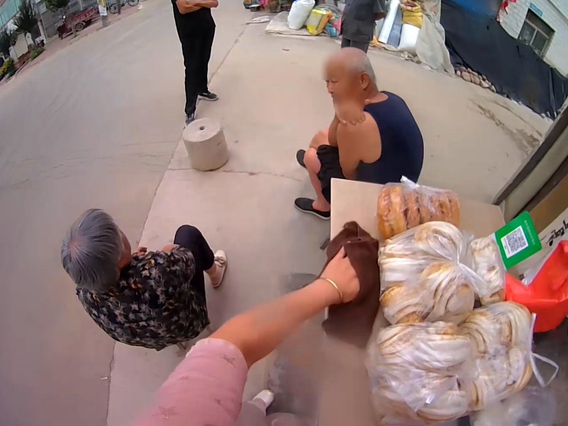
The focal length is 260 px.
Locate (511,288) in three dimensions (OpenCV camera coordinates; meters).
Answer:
(0.506, 0.161, 0.399)

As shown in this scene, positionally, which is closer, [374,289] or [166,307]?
[374,289]

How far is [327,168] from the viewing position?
124.4 cm

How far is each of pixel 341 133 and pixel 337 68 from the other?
9.54 inches

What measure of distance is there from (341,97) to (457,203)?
578 millimetres

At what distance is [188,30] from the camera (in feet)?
6.087

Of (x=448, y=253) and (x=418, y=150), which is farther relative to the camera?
(x=418, y=150)

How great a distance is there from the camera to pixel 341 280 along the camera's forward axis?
1.547 ft

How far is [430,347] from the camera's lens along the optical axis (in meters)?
0.292

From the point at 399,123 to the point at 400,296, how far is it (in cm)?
73.2

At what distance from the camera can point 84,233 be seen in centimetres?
48.7

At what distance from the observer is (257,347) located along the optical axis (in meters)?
0.323

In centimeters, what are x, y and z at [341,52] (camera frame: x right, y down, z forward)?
(20.8, -58.2, 80.4)

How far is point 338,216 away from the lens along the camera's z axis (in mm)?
599

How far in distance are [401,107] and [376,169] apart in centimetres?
29.1

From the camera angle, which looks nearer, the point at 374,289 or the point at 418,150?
the point at 374,289

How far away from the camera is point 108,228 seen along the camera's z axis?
0.549 metres

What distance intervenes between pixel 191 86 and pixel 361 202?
238.9 cm

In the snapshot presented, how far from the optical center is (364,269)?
493 millimetres

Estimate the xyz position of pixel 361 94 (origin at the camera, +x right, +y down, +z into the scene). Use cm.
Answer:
(28.5, -43.9, 86.4)

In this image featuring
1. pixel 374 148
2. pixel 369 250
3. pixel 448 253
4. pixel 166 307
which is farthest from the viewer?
pixel 374 148

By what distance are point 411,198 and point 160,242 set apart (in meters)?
1.631

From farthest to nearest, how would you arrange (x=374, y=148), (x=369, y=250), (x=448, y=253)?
1. (x=374, y=148)
2. (x=369, y=250)
3. (x=448, y=253)
